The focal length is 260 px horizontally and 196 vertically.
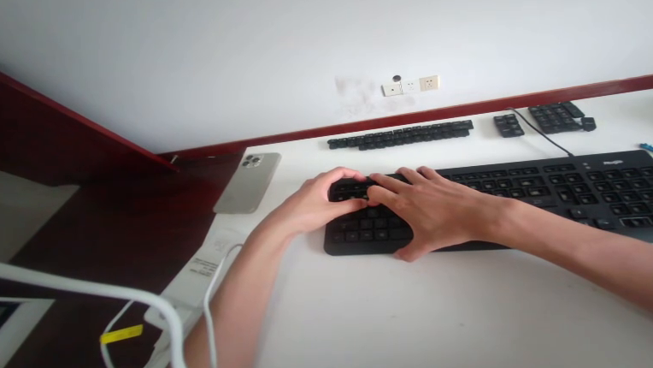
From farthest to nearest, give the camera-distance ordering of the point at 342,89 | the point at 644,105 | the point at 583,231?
the point at 342,89 > the point at 644,105 > the point at 583,231

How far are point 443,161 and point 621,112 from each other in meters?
0.290

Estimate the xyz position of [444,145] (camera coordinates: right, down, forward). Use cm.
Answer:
(19.1, -8.2, 40.3)

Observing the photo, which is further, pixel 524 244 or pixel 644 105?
pixel 644 105

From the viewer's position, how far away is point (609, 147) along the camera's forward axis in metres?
0.300

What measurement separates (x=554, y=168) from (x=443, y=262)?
0.716 feet

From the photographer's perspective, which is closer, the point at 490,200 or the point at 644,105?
the point at 490,200

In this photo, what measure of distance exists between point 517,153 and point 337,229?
29.6 cm

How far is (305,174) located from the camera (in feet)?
1.550

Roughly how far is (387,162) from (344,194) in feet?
0.314

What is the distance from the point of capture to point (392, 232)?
0.336m

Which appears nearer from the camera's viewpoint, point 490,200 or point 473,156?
point 490,200

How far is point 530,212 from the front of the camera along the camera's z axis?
0.708ft

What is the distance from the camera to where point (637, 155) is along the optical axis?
0.269 m

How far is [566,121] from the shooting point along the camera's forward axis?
34.2cm

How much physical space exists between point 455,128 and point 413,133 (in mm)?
73

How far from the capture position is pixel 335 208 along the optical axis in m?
0.327

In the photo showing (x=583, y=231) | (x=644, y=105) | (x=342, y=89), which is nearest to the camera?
(x=583, y=231)

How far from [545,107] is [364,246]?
1.365ft

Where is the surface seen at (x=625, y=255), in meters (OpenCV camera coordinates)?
(0.231, 0.075, 0.176)

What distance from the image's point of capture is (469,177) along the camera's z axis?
343 millimetres

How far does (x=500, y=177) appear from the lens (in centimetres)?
32.4

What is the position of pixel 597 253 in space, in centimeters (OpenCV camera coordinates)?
(21.3, 7.4, 18.4)
